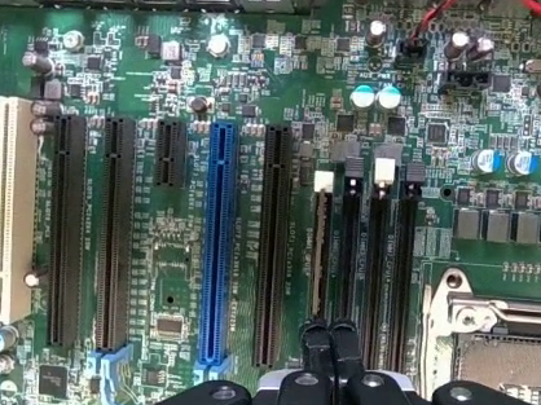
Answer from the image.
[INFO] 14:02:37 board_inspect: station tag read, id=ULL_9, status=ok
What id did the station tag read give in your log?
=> ULL_9
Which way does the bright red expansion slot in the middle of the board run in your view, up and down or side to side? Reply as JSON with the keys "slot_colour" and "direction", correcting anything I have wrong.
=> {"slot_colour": "blue, not red", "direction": "up and down"}
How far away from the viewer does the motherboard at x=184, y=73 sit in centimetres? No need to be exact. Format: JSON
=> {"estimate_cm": 20}
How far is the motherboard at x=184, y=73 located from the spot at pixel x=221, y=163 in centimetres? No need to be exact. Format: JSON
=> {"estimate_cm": 4}
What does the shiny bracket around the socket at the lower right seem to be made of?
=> Metal
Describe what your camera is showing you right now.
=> I'm looking at a green circuit board, a computer motherboard, that fills the view. Long expansion slots run up and down on the left and centre, with narrower memory slots to their right and part of a processor socket at the lower right. My dark gripper fingers reach in from the bottom edge, near the memory slots.
